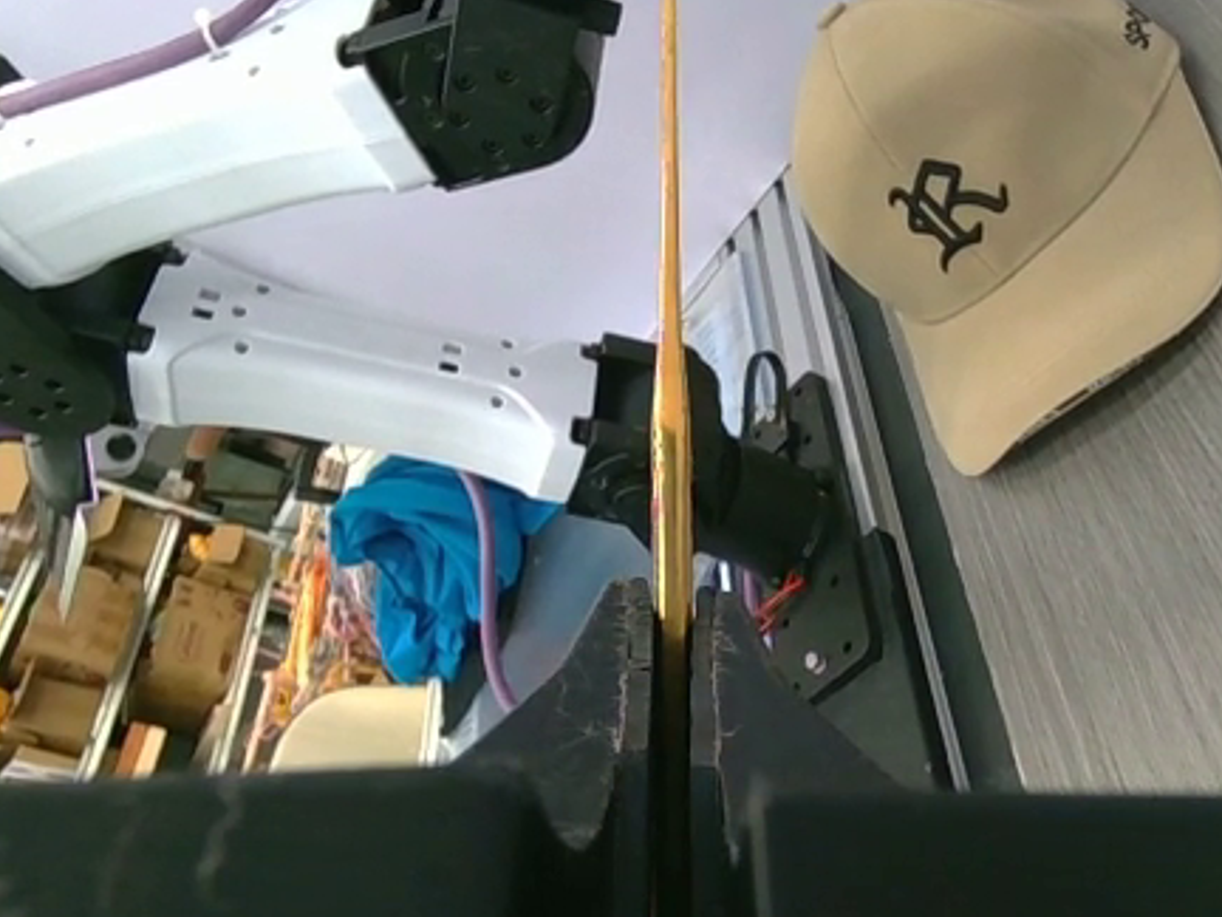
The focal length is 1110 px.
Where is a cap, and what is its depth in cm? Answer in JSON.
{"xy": [1002, 151], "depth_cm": 46.1}
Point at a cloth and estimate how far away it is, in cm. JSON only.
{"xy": [405, 522], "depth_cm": 91.7}
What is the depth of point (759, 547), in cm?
56.2
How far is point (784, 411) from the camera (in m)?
0.658
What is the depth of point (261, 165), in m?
0.380
